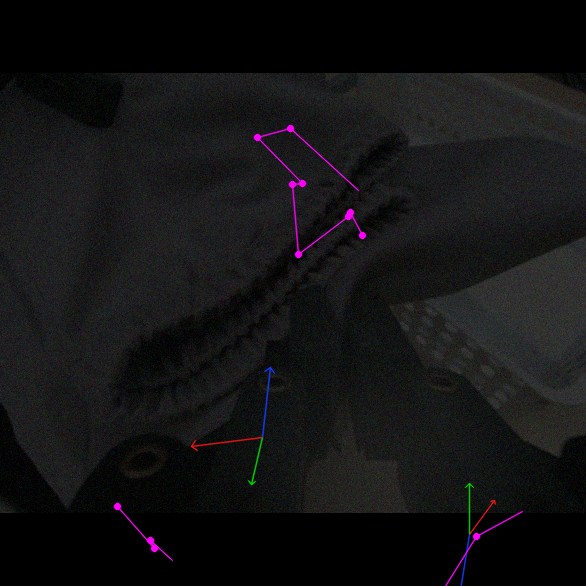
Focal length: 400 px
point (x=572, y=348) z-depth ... 0.288m.
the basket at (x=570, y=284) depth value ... 0.315m.
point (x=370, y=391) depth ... 0.076m.
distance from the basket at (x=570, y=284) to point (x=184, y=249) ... 0.307m.
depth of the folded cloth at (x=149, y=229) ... 0.176m.
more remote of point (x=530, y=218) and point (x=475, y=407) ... Point (x=530, y=218).
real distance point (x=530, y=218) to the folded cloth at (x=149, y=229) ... 0.146m.
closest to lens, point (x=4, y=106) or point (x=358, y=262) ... Point (x=358, y=262).
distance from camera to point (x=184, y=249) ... 0.164m.
